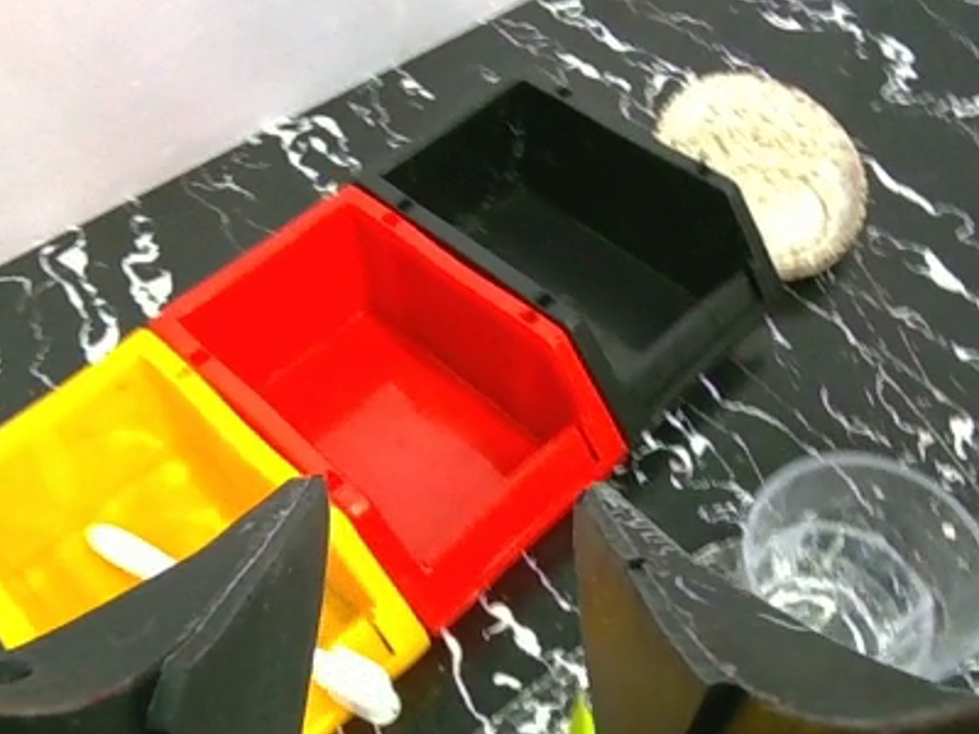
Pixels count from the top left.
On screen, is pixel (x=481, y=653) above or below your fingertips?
Below.
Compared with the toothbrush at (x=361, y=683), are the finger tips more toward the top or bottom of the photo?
Top.
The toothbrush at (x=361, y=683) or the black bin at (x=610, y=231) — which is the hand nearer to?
The toothbrush.
